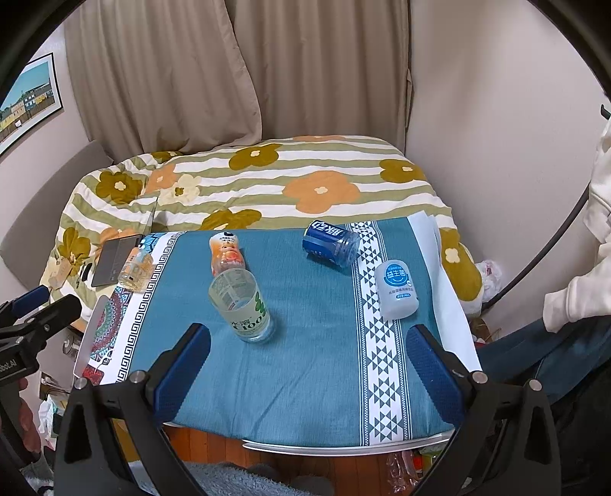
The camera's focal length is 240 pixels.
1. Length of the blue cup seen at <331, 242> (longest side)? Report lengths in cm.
~10.0 cm.
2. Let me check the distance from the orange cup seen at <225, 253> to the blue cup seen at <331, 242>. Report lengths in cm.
~17.7 cm.
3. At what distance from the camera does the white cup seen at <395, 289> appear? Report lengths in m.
~0.314 m.
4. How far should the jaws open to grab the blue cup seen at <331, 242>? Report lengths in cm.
~6.4 cm.
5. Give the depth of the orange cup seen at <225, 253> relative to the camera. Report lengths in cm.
~37.9 cm.
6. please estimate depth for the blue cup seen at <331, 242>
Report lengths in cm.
~38.3 cm.
